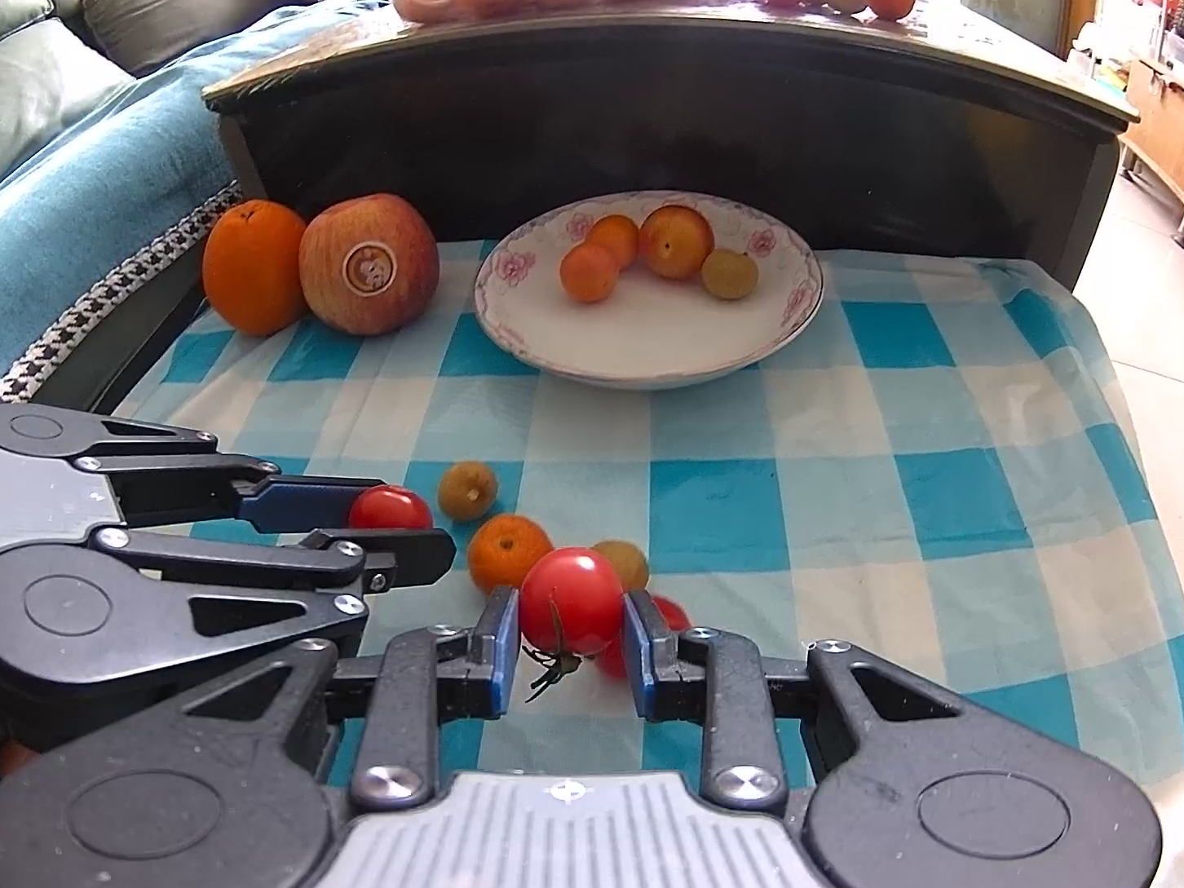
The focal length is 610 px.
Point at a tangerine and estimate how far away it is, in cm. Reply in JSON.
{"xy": [509, 544], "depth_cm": 21.8}
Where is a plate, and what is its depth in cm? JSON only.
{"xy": [653, 334], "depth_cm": 30.7}
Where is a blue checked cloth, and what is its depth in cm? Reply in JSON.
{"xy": [925, 485], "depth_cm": 23.2}
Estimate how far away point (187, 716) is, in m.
0.063
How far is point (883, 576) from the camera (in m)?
0.211
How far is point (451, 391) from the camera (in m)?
0.308
